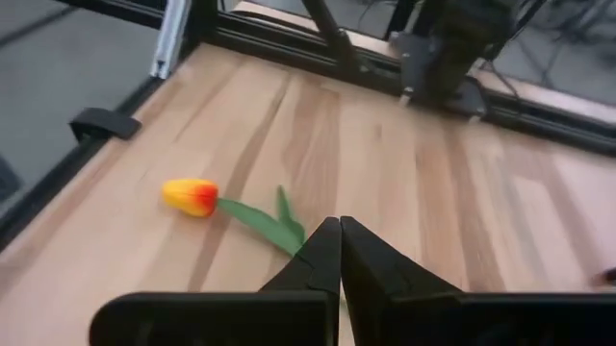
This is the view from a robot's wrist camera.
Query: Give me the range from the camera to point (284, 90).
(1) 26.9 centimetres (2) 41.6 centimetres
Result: 2
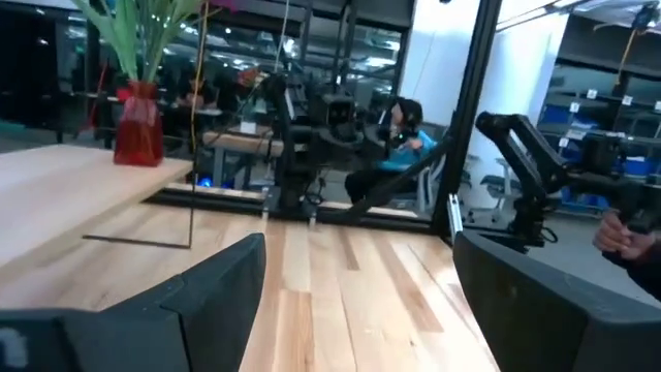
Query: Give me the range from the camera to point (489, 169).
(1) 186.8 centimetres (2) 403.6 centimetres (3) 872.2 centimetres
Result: 2
